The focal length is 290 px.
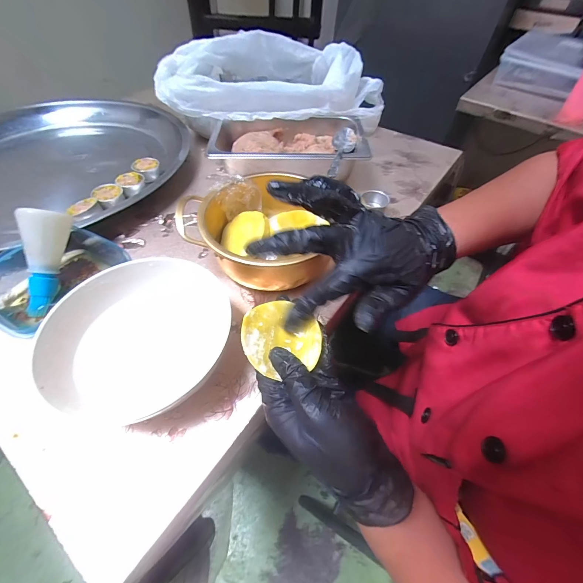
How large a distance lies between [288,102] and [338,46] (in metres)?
0.194

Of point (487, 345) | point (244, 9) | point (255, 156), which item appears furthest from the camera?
point (244, 9)

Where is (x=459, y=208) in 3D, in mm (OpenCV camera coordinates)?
(168, -83, 285)

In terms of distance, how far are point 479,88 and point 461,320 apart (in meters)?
0.892

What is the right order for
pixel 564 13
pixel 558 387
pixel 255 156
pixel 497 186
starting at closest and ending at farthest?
1. pixel 558 387
2. pixel 497 186
3. pixel 255 156
4. pixel 564 13

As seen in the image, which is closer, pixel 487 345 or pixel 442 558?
pixel 442 558

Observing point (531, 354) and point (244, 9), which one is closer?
point (531, 354)

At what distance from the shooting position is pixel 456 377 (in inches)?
11.42

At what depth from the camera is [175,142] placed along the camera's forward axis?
0.555 metres

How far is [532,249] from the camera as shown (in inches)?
9.14

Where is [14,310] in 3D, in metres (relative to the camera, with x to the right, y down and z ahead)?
(-0.318, 0.021, 0.327)

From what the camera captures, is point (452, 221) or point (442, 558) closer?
point (442, 558)

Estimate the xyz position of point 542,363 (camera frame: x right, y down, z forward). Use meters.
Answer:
(0.173, 0.050, 0.197)

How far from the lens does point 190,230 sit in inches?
16.78

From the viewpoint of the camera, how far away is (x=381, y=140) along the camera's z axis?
2.007 feet

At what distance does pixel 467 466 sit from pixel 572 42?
4.442 ft

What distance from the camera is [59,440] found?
0.841 feet

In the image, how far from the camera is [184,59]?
52.5cm

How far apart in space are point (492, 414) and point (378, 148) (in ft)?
1.783

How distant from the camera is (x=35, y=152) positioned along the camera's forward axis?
556 millimetres

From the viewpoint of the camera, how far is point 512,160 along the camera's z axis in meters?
1.583

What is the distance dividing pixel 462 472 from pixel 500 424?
0.152 ft

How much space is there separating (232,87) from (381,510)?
587 millimetres
